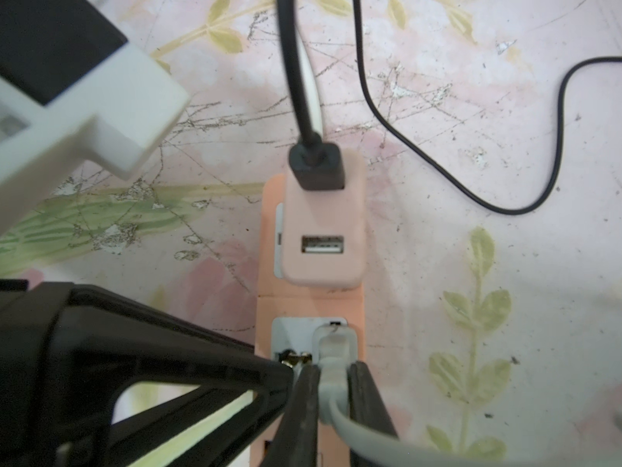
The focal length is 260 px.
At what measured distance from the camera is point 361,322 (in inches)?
4.49

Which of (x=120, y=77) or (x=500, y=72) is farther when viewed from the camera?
(x=500, y=72)

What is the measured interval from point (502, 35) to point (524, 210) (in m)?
0.11

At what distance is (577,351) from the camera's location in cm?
12.5

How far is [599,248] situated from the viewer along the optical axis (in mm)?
130

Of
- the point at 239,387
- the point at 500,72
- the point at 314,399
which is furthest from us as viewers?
the point at 500,72

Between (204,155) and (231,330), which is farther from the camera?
(204,155)

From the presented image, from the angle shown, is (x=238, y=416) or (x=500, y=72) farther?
(x=500, y=72)

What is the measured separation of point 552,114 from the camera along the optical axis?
145mm

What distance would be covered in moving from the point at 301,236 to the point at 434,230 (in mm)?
101

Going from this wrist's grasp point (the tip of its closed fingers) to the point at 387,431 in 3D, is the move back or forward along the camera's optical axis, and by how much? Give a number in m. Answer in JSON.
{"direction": "back", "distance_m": 0.038}

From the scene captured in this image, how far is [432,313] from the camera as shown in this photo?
0.453ft

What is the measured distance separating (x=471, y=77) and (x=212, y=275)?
19.6 centimetres

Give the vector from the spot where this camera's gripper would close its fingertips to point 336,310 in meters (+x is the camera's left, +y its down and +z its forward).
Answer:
(-0.003, -0.017, 0.020)

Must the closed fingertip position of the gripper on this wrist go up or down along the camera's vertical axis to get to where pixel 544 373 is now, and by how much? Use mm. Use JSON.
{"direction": "down", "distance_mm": 18}

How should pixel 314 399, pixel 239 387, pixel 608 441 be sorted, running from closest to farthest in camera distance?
pixel 314 399
pixel 239 387
pixel 608 441

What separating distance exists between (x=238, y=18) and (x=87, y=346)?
208 mm

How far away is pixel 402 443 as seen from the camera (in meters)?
0.05

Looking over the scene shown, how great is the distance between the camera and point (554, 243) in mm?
134

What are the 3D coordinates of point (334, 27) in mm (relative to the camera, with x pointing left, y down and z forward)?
(-17, -131, 175)

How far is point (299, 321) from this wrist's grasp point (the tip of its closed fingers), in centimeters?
2.8

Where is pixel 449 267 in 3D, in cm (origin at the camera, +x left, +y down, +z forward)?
(-7.8, 1.7, 14.0)

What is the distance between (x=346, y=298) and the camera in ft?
0.38

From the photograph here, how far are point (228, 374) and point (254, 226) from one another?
8.5cm

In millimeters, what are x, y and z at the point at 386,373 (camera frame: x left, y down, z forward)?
(-40, 69, 137)

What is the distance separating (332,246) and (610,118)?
195 mm

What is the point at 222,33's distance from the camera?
0.615 feet
